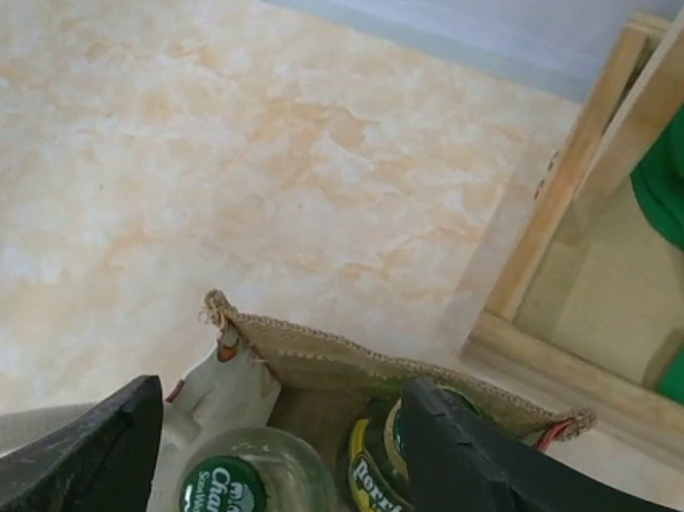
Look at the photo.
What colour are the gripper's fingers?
The gripper's fingers are black.
How far does the TCP still need to travel forward to reach the level of the green bottle at [382, 479] in inches? Number only.
0.5
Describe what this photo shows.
A gripper with two dark fingers reaches over an open, worn cardboard container holding bottles. A wooden tray or crate with green items in it sits to the right. Both are on a pale, marble-patterned surface.
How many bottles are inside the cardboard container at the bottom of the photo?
Two bottles.
